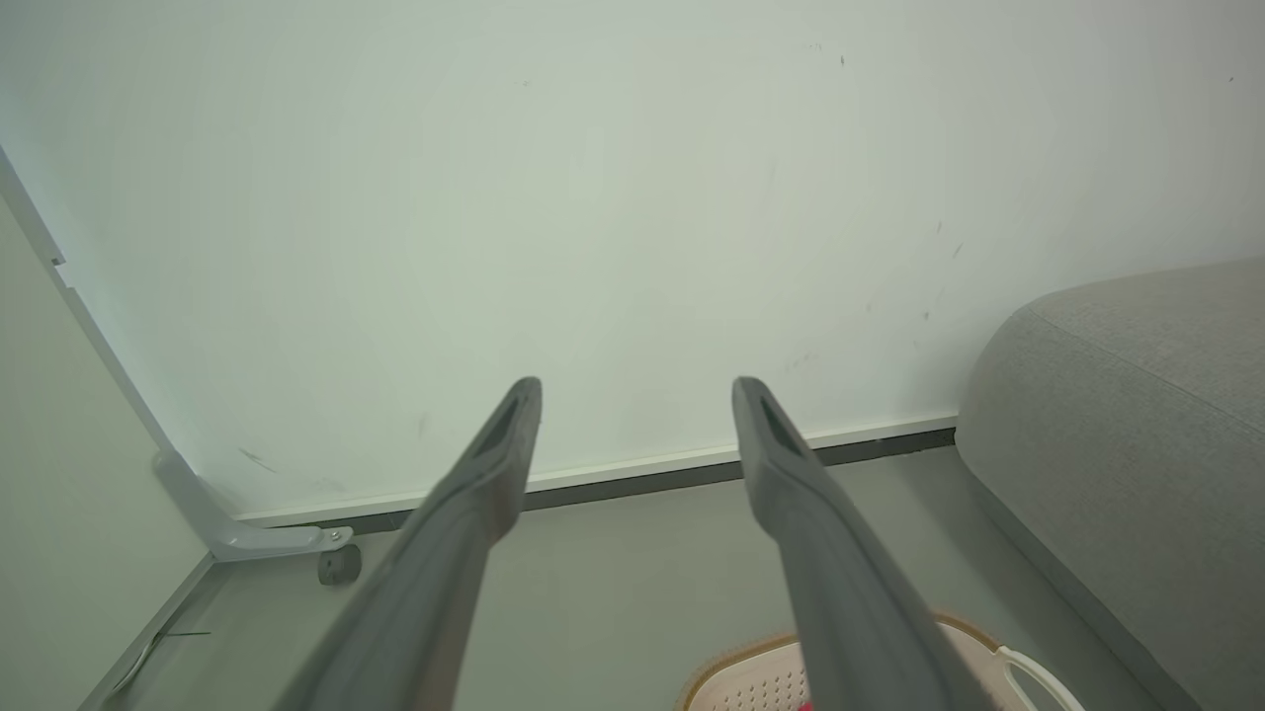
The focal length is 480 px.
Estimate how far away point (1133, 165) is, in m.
0.612
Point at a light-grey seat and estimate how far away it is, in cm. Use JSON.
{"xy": [1113, 418], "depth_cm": 43.0}
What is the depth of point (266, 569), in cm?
71.4
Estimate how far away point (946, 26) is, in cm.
52.0
